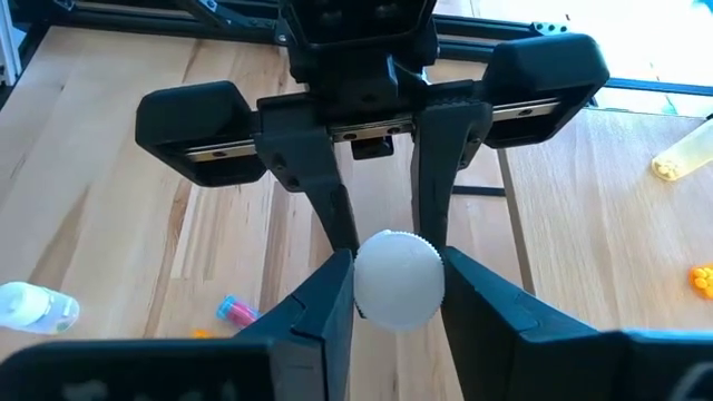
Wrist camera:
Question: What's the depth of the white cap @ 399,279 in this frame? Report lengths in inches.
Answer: 3.8 inches

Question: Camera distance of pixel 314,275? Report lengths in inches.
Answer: 3.3 inches

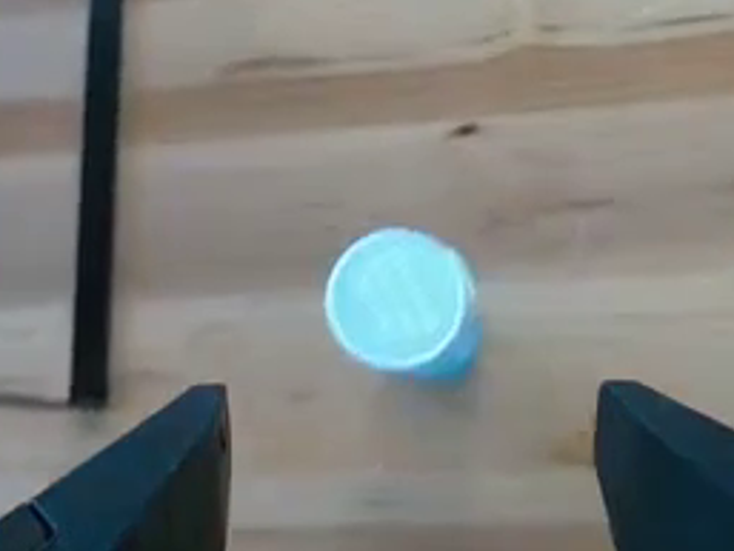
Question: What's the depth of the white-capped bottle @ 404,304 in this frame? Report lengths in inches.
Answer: 6.8 inches

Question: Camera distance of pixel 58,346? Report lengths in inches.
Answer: 9.9 inches

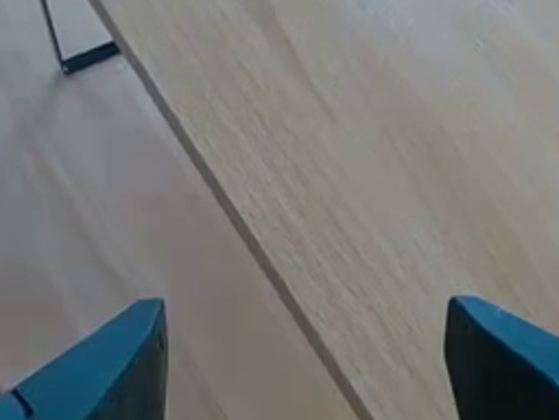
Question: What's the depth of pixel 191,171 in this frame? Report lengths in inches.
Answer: 16.1 inches

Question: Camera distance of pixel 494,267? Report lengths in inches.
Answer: 8.9 inches

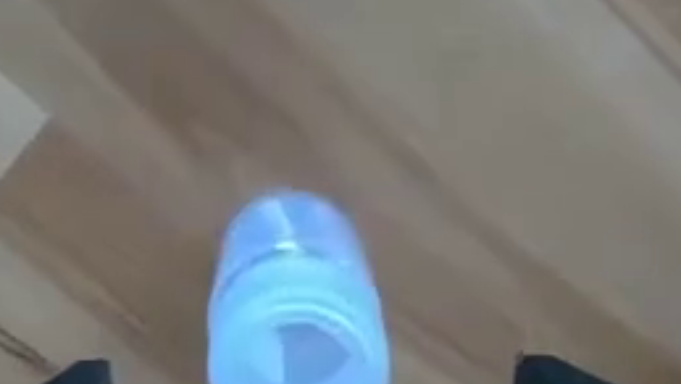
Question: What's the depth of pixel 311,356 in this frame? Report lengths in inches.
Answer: 5.7 inches

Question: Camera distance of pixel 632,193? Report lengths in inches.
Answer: 8.2 inches

